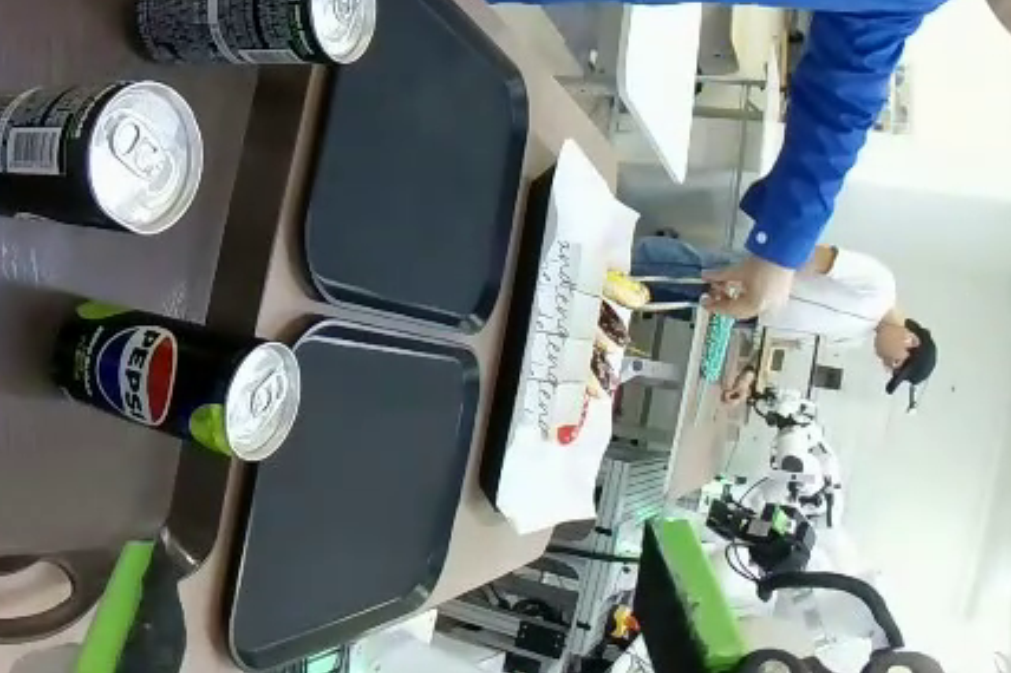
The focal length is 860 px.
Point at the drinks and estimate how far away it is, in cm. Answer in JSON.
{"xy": [76, 152], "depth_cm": 26.0}
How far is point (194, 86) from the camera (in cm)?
45.5
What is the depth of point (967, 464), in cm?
343.1
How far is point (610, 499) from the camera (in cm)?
249.2
